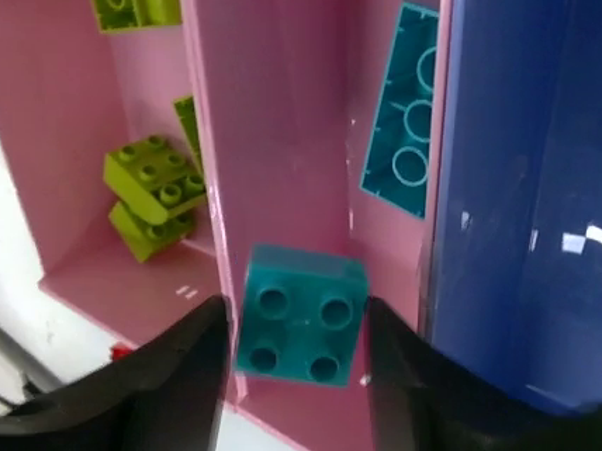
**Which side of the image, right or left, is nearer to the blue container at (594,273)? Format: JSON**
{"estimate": "right"}

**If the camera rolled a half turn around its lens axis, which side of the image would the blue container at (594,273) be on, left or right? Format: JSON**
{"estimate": "left"}

